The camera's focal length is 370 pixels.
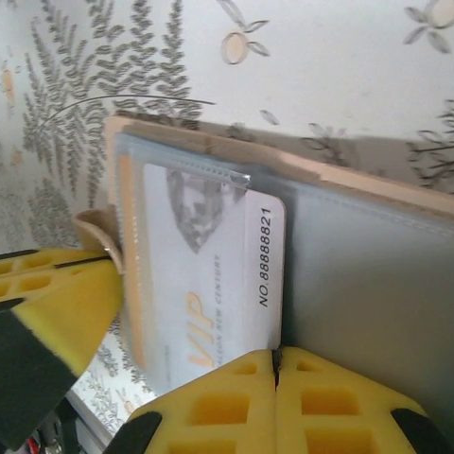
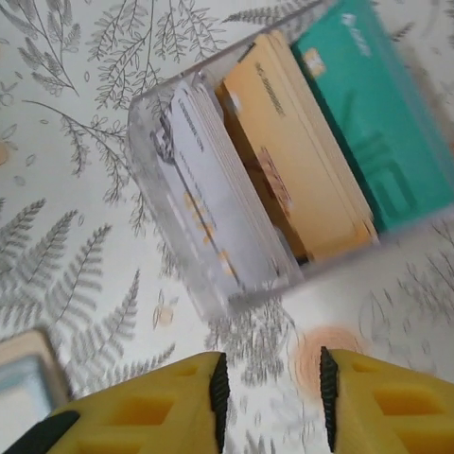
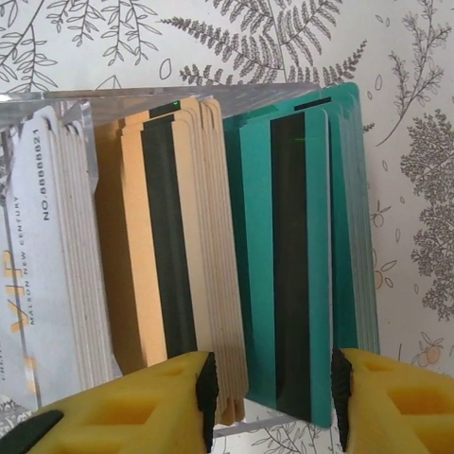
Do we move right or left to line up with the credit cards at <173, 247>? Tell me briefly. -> It's left for the credit cards at <173, 247>.
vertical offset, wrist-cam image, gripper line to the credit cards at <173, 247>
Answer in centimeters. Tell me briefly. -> Around 2.2 cm up, I think.
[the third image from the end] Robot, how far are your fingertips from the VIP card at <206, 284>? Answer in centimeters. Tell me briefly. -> Something like 2.9 cm.
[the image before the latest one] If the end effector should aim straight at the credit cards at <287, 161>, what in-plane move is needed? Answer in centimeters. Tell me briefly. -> Needs 0.7 cm right and 3.1 cm up to point at the credit cards at <287, 161>.
